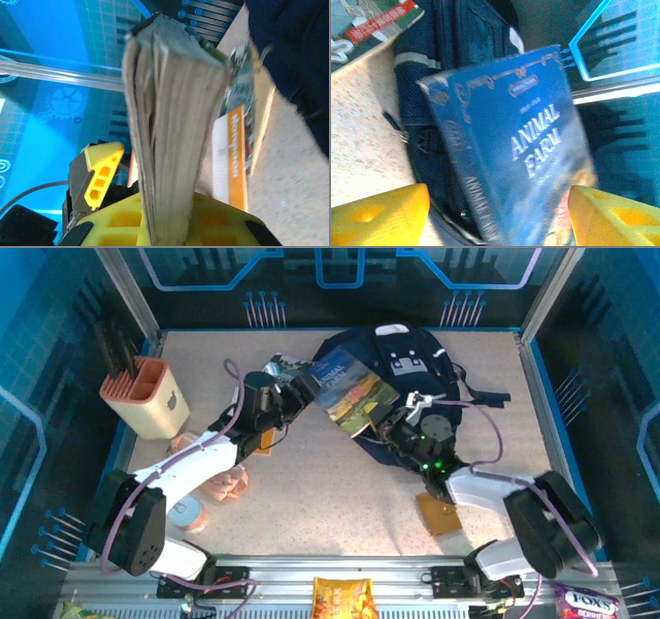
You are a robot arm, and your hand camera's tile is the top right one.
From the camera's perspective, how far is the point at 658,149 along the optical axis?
24.23 inches

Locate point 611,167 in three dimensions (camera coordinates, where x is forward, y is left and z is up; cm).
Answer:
(67.0, -39.2, -15.3)

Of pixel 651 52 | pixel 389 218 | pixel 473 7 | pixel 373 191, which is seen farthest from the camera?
pixel 651 52

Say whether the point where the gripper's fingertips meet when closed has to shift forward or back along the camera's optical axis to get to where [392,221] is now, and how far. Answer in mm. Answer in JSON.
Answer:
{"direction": "back", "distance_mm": 28}

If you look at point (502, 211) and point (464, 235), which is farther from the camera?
point (464, 235)

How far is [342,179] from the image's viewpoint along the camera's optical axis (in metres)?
0.198

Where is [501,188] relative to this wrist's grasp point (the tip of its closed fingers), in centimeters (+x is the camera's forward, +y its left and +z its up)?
(1.3, -0.2, -0.1)

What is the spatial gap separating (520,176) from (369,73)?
0.708ft

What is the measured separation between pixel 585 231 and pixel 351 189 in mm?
223

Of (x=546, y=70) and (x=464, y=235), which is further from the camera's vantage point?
(x=464, y=235)

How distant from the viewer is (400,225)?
70mm

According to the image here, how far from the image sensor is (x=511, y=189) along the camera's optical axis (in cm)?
11.2

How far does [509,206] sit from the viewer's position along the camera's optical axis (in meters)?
0.109

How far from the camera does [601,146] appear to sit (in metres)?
0.709

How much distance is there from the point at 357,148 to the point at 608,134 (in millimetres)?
741

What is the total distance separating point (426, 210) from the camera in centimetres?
9.3

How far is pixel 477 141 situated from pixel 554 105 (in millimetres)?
89

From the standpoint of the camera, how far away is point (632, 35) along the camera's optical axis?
512 mm

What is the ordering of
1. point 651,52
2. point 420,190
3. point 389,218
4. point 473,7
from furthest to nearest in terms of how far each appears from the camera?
point 651,52, point 473,7, point 420,190, point 389,218

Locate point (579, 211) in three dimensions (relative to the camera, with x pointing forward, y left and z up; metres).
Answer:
(0.082, -0.035, -0.037)

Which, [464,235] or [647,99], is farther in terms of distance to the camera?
[647,99]

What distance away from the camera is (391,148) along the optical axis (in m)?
0.243

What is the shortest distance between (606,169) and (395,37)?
0.716 meters

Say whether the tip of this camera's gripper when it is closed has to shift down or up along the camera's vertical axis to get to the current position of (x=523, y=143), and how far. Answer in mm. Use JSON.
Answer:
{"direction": "up", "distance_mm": 21}

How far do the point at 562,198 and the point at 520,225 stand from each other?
5.6cm

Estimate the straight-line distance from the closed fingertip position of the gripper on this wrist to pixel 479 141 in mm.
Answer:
27

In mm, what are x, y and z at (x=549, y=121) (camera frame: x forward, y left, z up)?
(153, -41, 1)
